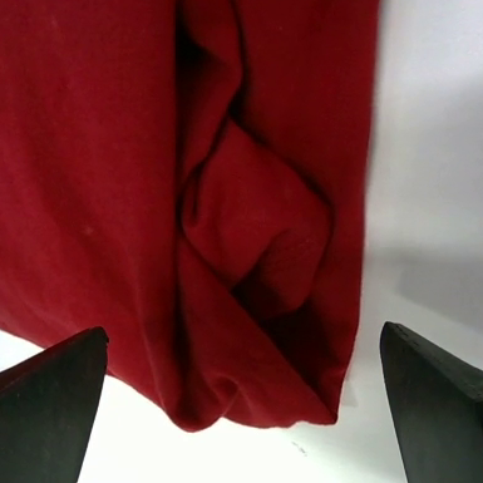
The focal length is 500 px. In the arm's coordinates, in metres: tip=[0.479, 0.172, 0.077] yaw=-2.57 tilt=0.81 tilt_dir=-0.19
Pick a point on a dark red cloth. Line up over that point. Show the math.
Dark red cloth: at (156, 126)
Where the gripper would land: (249, 331)
Gap right in the image ≈ -0.015 m
Gap up in the image ≈ 0.061 m
Image right, in the arm's axes = (cos(yaw), sin(yaw)) = (cos(-2.57), sin(-2.57)) = (-0.841, -0.541)
Image up, in the arm's axes = (-sin(yaw), cos(yaw)) = (0.541, -0.841)
Move = gap right × image right + gap up × image up = -0.015 × (-0.841, -0.541) + 0.061 × (0.541, -0.841) = (0.046, -0.043) m
Goal = tip + move = (0.479, 0.172) + (0.046, -0.043) = (0.525, 0.129) m
Distance to move = √(0.046² + (-0.043)²) = 0.063 m
Lined up before moving (within 0.02 m)? 0.063 ≥ 0.02, so no
